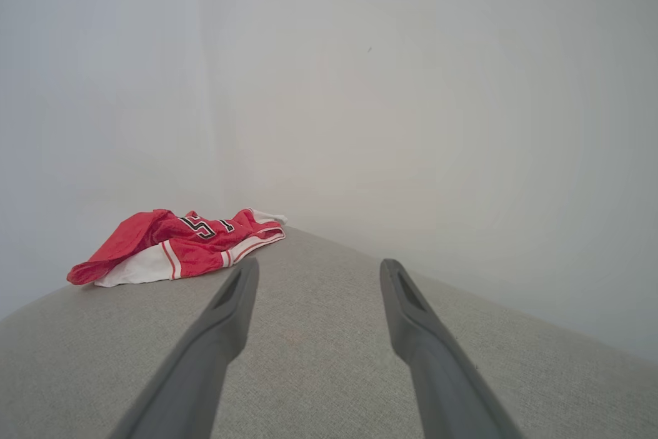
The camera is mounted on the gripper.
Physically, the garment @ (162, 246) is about 31.3 cm in length.
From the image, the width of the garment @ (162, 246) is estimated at 10.3 cm.
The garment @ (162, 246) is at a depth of 45.7 cm.
